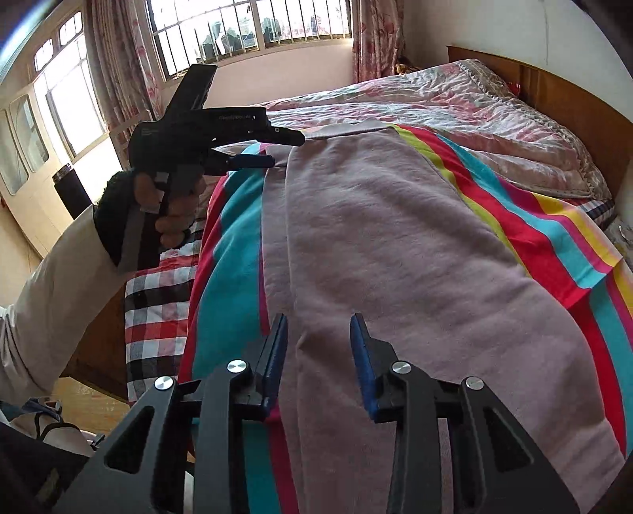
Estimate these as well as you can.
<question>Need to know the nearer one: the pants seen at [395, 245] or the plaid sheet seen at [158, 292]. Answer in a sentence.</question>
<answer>Comparing how far the pants seen at [395, 245] and the plaid sheet seen at [158, 292] are from the camera, the nearer is the pants.</answer>
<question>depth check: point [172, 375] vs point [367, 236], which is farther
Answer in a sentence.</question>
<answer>Between point [172, 375] and point [367, 236], the one lying at greater depth is point [172, 375].</answer>
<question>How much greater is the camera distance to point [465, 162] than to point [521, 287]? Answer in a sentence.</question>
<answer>The front-to-back separation from point [521, 287] back to point [465, 162] is 8.1 in.</answer>
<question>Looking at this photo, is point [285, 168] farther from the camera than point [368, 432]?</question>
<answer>yes</answer>
